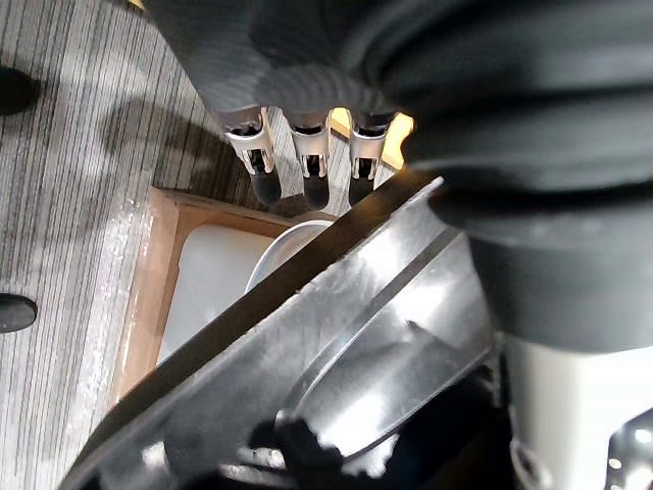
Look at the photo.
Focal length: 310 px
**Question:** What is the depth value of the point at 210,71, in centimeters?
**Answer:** around 7.6 centimeters

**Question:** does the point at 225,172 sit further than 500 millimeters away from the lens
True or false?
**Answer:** true

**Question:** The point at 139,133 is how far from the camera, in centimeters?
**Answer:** around 54.1 centimeters

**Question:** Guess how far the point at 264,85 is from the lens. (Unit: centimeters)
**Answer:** around 7.9 centimeters

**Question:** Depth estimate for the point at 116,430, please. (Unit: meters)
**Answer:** around 0.084 meters

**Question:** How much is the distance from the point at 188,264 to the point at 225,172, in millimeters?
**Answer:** around 292 millimeters

